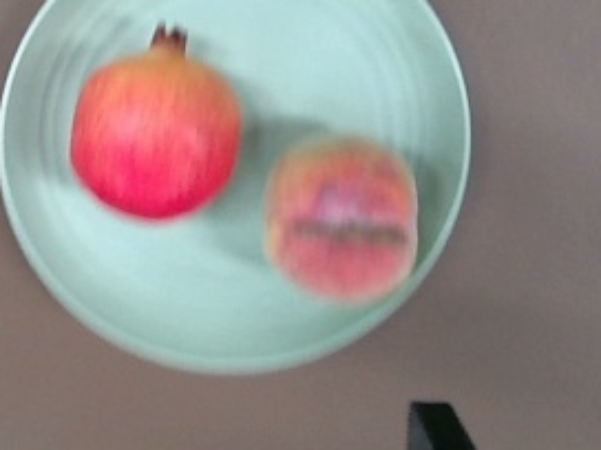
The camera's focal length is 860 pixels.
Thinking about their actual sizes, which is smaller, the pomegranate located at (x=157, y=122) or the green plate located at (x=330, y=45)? the pomegranate
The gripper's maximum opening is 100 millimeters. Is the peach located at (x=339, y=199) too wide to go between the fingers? no
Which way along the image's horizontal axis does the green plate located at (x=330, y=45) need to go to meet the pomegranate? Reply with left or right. left
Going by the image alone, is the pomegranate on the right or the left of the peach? left
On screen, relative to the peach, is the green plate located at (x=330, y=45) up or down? up
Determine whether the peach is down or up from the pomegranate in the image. down
